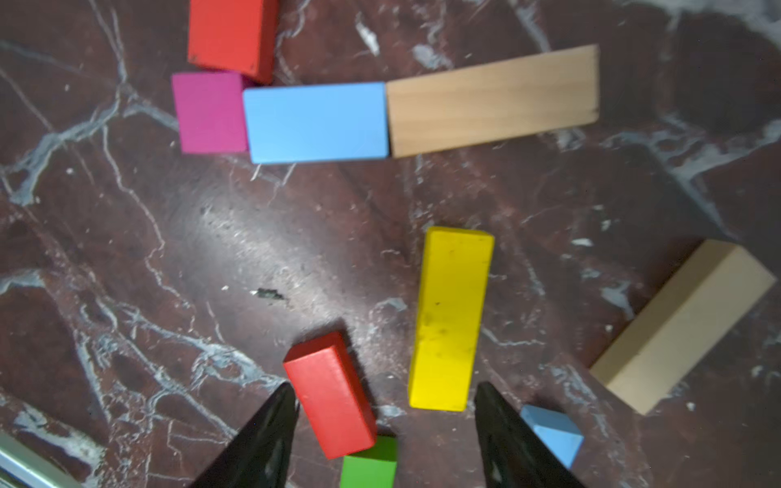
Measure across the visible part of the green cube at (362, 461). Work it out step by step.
True size: about 2.9 cm
Edge pixels: (343, 461), (395, 461)
Size in the image = 395 - 343 = 52 px
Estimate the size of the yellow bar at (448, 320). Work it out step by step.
True size: about 9.1 cm
Edge pixels: (437, 409), (461, 229)
Size in the image = sqrt((461 - 437)^2 + (409 - 229)^2) = 182 px
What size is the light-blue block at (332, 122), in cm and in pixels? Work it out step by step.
True size: about 6.0 cm
Edge pixels: (247, 126), (386, 120)
Size in the image = sqrt((386 - 247)^2 + (126 - 120)^2) = 139 px
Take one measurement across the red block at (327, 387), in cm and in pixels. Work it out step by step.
True size: about 6.3 cm
Edge pixels: (308, 341), (354, 452)
Size in the image = sqrt((354 - 308)^2 + (452 - 341)^2) = 120 px
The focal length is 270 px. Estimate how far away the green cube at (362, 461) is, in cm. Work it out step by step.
Distance = focal length * true size / size in the image = 270 * 2.9 / 52 = 15.1 cm
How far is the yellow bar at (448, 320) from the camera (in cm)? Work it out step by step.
Distance = focal length * true size / size in the image = 270 * 9.1 / 182 = 13.5 cm
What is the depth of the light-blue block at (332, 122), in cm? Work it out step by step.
Distance = focal length * true size / size in the image = 270 * 6.0 / 139 = 11.7 cm
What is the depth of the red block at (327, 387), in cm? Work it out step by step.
Distance = focal length * true size / size in the image = 270 * 6.3 / 120 = 14.2 cm
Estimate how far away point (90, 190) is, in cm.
13.8
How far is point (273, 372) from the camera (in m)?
0.159
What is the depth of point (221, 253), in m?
0.145
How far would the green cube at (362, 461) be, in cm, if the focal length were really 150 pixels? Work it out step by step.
Distance = focal length * true size / size in the image = 150 * 2.9 / 52 = 8.4 cm
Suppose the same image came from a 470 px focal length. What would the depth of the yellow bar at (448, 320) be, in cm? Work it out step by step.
Distance = focal length * true size / size in the image = 470 * 9.1 / 182 = 23.5 cm
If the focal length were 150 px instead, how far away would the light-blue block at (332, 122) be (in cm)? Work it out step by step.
Distance = focal length * true size / size in the image = 150 * 6.0 / 139 = 6.5 cm
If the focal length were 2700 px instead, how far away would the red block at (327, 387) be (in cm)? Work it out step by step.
Distance = focal length * true size / size in the image = 2700 * 6.3 / 120 = 141.8 cm
